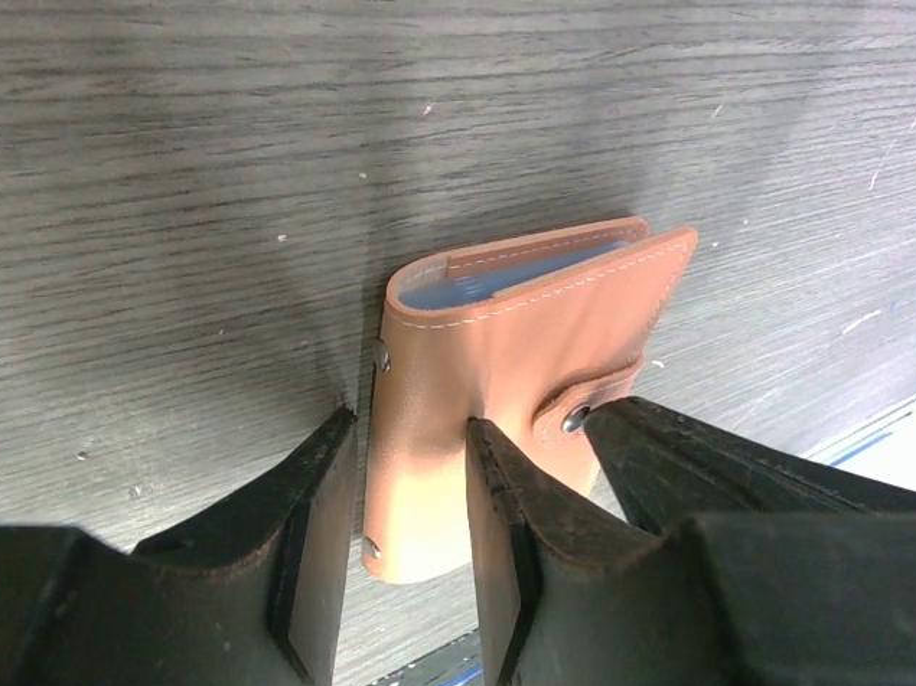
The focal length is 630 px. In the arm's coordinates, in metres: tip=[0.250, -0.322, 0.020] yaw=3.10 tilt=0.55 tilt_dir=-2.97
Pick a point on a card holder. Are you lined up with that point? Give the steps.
Card holder: at (521, 316)
Spot straight below the gripper: (406, 424)
Error right in the picture ≈ 0.019 m
Error up in the picture ≈ 0.035 m
Picture right, in the arm's axes = (cos(yaw), sin(yaw)) = (cos(3.10), sin(3.10)) = (-0.999, 0.042)
Picture up, in the arm's axes = (-sin(yaw), cos(yaw)) = (-0.042, -0.999)
Move = error right · picture right + error up · picture up = 0.019 · (-0.999, 0.042) + 0.035 · (-0.042, -0.999) = (-0.020, -0.034) m
New position = tip + move = (0.250, -0.322) + (-0.020, -0.034) = (0.230, -0.356) m
Length of the move = √((-0.020)² + (-0.034)²) = 0.039 m
Lined up (within 0.02 m)? 0.039 ≥ 0.02, so no
